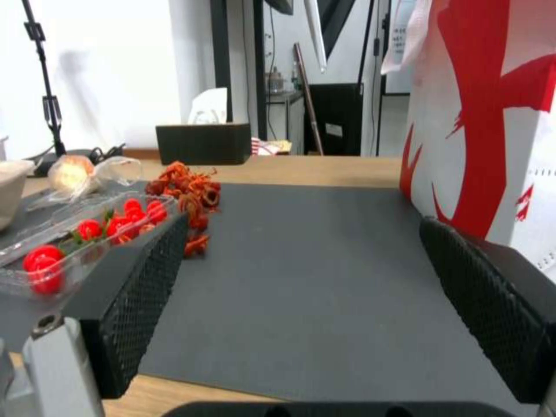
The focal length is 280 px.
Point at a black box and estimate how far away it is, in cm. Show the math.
Location: (188, 143)
Edge pixels: (158, 146), (250, 143)
Size in pixels = √((250 − 158)² + (146 − 143)²) = 92 px
Real size ≈ 24.4 cm
Depth = focal length × real size ÷ size in pixels = 280 × 24.4 ÷ 92 = 74.3 cm
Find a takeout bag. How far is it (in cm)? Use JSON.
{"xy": [479, 161], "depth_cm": 26.6}
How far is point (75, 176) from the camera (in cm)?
54.0
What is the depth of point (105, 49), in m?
0.829
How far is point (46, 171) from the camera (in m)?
0.711
